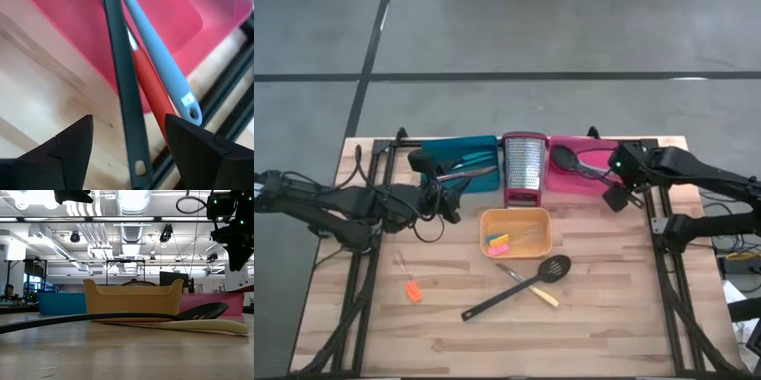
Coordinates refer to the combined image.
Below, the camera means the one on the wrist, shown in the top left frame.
Is the grey spoon handle seen at x=130, y=100 less than 1.1 inches from where the fingers end? Answer yes or no.
No
